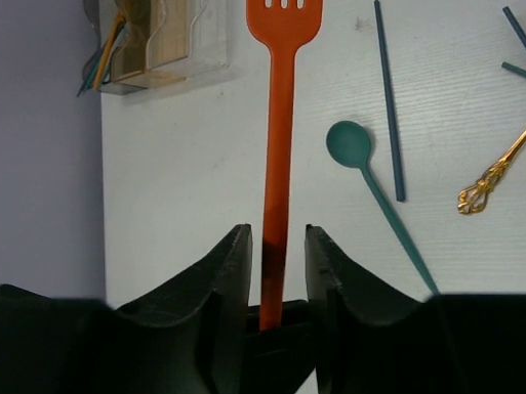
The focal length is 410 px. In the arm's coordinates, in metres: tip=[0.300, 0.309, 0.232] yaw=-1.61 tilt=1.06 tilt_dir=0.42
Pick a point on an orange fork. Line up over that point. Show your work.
Orange fork: at (283, 57)
Spot straight below the gripper: (455, 212)
Error right in the picture ≈ 0.021 m (measured parallel to the ground, though from here the point appears left of the landing spot)
Error up in the picture ≈ 0.056 m
Picture right, in the arm's axes = (cos(yaw), sin(yaw)) = (cos(-1.61), sin(-1.61)) = (-0.039, -0.999)
Picture up, in the arm's axes = (-sin(yaw), cos(yaw)) = (0.999, -0.039)
Move = error right · picture right + error up · picture up = 0.021 · (-0.039, -0.999) + 0.056 · (0.999, -0.039) = (0.055, -0.023) m
Goal = tip + move = (0.300, 0.309) + (0.055, -0.023) = (0.355, 0.286) m
Length of the move = √(0.055² + (-0.023)²) = 0.060 m
Lined up before the move (within 0.02 m)? 0.060 ≥ 0.02, so no
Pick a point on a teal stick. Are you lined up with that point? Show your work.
Teal stick: at (389, 98)
Spot straight below the gripper: (455, 212)
Error right in the picture ≈ -0.054 m
Error up in the picture ≈ 0.101 m
Picture right, in the arm's axes = (cos(yaw), sin(yaw)) = (cos(-1.61), sin(-1.61)) = (-0.039, -0.999)
Picture up, in the arm's axes = (-sin(yaw), cos(yaw)) = (0.999, -0.039)
Move = error right · picture right + error up · picture up = -0.054 · (-0.039, -0.999) + 0.101 · (0.999, -0.039) = (0.103, 0.050) m
Goal = tip + move = (0.300, 0.309) + (0.103, 0.050) = (0.403, 0.359) m
Length of the move = √(0.103² + 0.050²) = 0.114 m
Lined up (within 0.02 m)? 0.114 ≥ 0.02, so no
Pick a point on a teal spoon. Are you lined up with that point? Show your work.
Teal spoon: at (353, 145)
Spot straight below the gripper: (455, 212)
Error right in the picture ≈ -0.085 m
Error up in the picture ≈ 0.061 m
Picture right, in the arm's axes = (cos(yaw), sin(yaw)) = (cos(-1.61), sin(-1.61)) = (-0.039, -0.999)
Picture up, in the arm's axes = (-sin(yaw), cos(yaw)) = (0.999, -0.039)
Move = error right · picture right + error up · picture up = -0.085 · (-0.039, -0.999) + 0.061 · (0.999, -0.039) = (0.064, 0.083) m
Goal = tip + move = (0.300, 0.309) + (0.064, 0.083) = (0.364, 0.392) m
Length of the move = √(0.064² + 0.083²) = 0.105 m
Lined up (within 0.02 m)? 0.105 ≥ 0.02, so no
